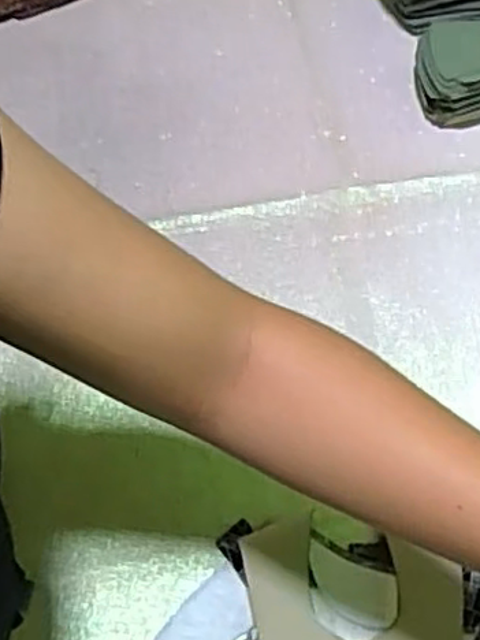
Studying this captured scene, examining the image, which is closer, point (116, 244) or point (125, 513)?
point (116, 244)

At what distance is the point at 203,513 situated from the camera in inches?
23.39

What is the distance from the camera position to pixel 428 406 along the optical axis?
0.358 meters

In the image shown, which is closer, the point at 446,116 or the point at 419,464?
the point at 419,464

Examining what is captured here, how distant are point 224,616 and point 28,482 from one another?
0.163 metres

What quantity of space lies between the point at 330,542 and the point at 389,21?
0.471m

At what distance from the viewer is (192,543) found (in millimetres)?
588

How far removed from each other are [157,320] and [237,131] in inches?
17.20

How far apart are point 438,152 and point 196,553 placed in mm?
381

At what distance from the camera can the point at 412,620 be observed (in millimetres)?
539

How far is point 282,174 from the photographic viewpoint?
716 mm

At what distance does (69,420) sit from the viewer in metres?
0.640

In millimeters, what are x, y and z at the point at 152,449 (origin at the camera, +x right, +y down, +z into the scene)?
(-61, 91, 613)

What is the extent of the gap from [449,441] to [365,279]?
33.1 centimetres

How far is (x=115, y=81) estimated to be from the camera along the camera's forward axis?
0.759m

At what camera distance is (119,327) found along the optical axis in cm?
32.2

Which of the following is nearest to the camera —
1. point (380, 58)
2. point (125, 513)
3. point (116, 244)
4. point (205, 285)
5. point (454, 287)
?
point (116, 244)

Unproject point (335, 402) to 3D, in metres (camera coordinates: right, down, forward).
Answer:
(0.040, 0.035, 0.356)

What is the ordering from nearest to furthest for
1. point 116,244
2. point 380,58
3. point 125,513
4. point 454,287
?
point 116,244, point 125,513, point 454,287, point 380,58

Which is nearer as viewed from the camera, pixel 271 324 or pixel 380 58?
pixel 271 324

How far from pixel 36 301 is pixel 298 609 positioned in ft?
1.059

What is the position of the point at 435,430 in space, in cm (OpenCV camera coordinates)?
(8.1, 4.5, 34.9)

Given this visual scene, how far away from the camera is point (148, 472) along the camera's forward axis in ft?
1.990
